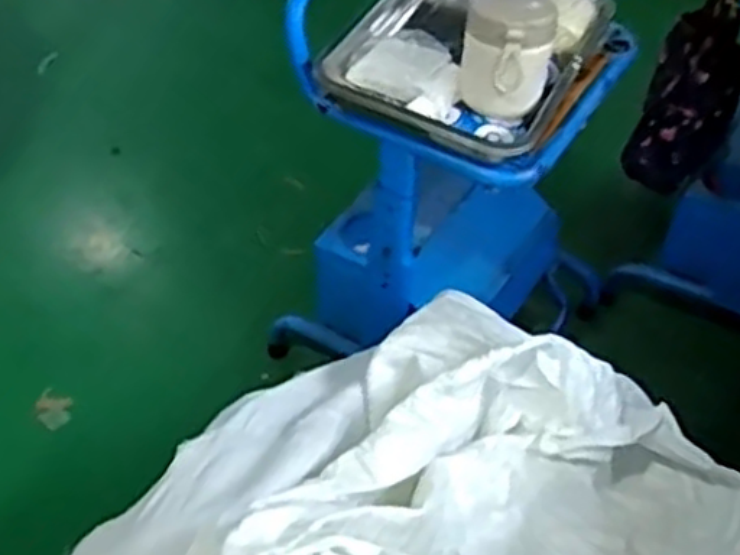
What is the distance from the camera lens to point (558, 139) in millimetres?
1127

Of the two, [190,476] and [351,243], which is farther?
[351,243]

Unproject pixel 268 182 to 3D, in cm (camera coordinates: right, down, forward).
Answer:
(-20.0, -18.6, 190.0)

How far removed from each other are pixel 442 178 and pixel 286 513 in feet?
2.664

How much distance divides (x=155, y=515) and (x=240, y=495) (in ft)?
0.242

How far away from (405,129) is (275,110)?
101.7 cm

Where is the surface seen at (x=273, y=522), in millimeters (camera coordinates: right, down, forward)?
(-71, 182, 720)

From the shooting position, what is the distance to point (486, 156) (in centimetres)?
107.7

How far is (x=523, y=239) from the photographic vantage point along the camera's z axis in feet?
4.945

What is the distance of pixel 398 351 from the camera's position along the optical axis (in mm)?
1022

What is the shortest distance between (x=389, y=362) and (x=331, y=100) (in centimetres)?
32.3

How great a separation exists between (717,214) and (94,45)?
4.743 ft

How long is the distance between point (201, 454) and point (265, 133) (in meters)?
1.218

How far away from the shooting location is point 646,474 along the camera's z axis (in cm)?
106.2

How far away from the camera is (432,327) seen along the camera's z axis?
1037 mm

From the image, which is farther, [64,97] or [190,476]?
[64,97]

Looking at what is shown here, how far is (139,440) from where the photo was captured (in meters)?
1.428

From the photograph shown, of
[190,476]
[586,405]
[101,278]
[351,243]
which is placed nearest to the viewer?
[190,476]

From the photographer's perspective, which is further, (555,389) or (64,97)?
(64,97)

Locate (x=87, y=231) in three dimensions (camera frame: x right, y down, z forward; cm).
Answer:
(-51.2, -8.3, 175.7)

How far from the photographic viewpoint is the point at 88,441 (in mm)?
1429

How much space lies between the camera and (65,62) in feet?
7.112

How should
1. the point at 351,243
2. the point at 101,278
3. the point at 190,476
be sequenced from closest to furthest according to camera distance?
the point at 190,476
the point at 351,243
the point at 101,278
